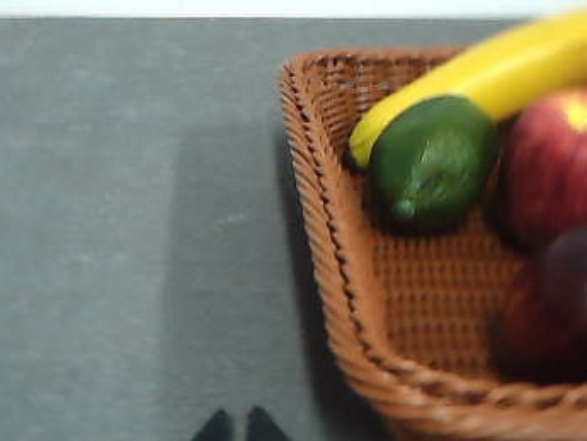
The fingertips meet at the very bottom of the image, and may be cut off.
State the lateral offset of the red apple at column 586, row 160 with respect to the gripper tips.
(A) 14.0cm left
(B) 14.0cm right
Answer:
B
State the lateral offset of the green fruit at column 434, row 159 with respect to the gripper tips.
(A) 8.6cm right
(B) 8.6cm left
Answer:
A
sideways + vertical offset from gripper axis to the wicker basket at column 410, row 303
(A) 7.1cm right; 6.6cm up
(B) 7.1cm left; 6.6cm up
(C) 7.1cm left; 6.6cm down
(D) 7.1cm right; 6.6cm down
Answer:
D
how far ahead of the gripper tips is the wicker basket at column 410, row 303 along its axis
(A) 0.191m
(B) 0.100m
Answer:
A
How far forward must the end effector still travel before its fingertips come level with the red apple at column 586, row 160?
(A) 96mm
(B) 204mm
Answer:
B
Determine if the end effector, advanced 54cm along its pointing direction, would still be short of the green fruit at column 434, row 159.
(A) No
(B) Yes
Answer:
A
